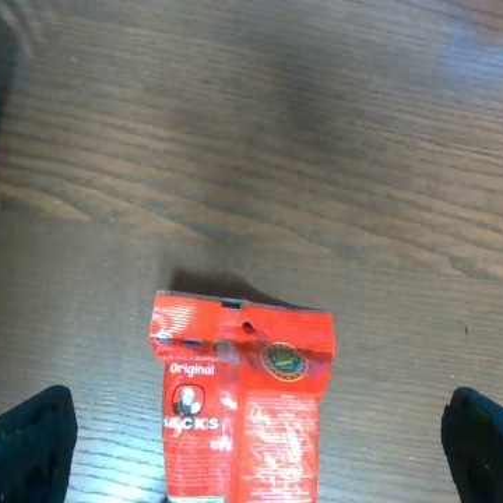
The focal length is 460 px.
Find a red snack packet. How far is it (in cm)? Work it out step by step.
Position in the image: (245, 351)
Endpoints: (164, 396), (318, 415)
Span in pixels = √((318 - 164)² + (415 - 396)²) = 155 px
True span ≈ 8.6 cm
Depth = focal length × true span / span in pixels = 460 × 8.6 / 155 = 25.5 cm
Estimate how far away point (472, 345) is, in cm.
30.0
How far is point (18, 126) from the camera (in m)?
0.300
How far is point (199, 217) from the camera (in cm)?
30.0
